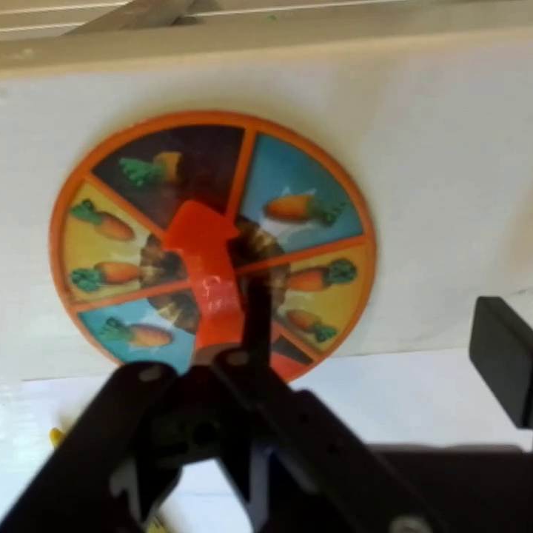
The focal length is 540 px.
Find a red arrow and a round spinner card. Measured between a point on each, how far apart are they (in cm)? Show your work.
Red arrow: at (199, 232), depth: about 15.2 cm
Round spinner card: at (223, 163), depth: about 14.6 cm
Gap in the image plane: about 1.9 cm
Depth gap = 15.2 - 14.6 = 0.6 cm
Distance = sqrt(gap in the image plane^2 + depth gap^2) = sqrt(1.9^2 + 0.6^2) = 2.0 cm
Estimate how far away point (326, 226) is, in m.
0.157
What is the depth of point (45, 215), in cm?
15.3
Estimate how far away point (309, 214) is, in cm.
15.5
